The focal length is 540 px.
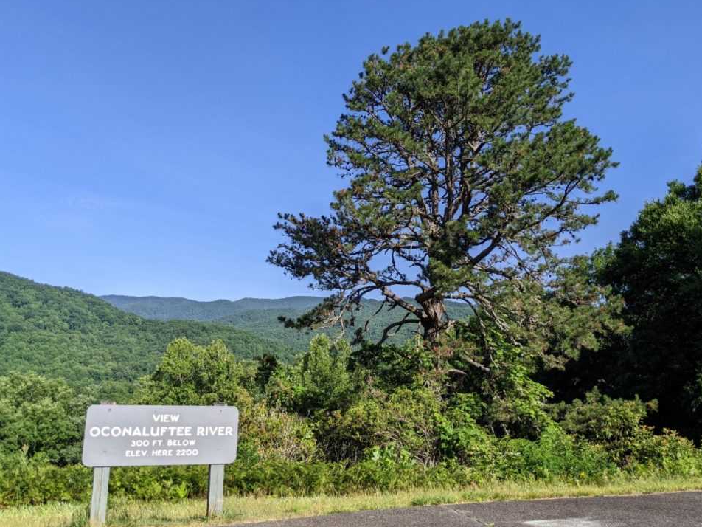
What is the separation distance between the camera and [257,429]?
40.5 feet

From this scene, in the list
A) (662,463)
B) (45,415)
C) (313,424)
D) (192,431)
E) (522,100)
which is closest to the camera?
(192,431)

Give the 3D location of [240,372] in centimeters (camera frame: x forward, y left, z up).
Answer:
(5561, 1143, -1126)

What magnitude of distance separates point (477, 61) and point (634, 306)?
13.2 m

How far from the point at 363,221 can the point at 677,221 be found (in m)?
14.4

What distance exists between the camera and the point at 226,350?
203ft

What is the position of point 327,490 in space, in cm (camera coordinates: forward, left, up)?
(854, 38, -358)

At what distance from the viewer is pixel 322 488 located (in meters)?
8.54

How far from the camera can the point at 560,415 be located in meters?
16.1

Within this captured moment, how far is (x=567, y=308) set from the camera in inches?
573

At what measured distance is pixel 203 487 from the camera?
872cm

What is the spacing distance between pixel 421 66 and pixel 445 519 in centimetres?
1316

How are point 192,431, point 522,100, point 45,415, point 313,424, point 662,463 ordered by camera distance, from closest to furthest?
point 192,431, point 662,463, point 313,424, point 522,100, point 45,415

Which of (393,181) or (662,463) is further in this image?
(393,181)

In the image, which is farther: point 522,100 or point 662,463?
point 522,100

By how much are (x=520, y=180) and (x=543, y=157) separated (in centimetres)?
83

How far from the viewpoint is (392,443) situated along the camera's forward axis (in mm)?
11904

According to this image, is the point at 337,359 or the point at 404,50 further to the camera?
the point at 337,359

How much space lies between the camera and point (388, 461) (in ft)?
35.6

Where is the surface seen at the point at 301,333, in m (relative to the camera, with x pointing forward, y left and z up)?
(17.18, 1.59, -2.23)

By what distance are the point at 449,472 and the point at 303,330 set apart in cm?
712

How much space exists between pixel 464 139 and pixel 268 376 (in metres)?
9.89

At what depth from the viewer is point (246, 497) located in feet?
27.0
